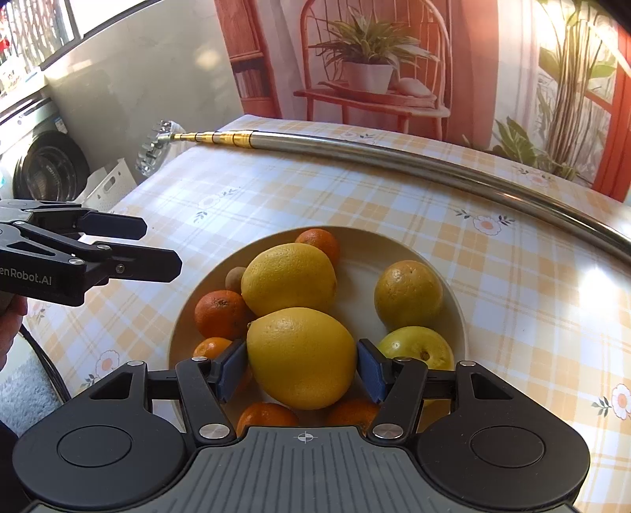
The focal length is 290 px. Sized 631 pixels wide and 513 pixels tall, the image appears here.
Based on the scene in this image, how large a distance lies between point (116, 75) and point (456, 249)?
57.45 inches

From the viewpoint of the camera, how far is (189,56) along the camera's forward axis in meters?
0.917

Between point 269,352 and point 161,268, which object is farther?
point 161,268

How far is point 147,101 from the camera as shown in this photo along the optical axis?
3.351ft

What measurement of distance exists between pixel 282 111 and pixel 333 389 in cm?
95.2

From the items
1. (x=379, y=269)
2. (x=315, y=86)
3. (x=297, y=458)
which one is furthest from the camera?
(x=315, y=86)

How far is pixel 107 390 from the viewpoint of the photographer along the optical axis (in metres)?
0.067

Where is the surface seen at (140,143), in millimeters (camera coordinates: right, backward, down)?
(-768, -1144, -628)

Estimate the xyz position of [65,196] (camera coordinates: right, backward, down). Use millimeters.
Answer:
(-1158, -1053, -388)

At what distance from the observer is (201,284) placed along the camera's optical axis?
22.1 centimetres

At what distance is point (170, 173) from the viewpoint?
0.443 meters

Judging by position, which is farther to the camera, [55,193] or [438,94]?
[55,193]

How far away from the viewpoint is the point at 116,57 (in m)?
0.825

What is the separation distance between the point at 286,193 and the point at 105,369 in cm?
26.9

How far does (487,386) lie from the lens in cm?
7.2

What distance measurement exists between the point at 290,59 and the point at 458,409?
92.9 centimetres

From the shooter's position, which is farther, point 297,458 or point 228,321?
point 228,321

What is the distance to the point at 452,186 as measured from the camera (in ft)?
0.936

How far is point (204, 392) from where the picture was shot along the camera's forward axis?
73 millimetres

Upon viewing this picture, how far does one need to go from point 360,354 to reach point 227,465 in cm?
8.6

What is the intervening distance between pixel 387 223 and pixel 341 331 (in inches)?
6.99

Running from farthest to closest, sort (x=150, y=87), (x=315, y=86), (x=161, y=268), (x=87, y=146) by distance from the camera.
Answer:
(x=87, y=146)
(x=150, y=87)
(x=315, y=86)
(x=161, y=268)

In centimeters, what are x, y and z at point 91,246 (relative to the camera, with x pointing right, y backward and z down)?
(-10.4, -11.8, -1.5)
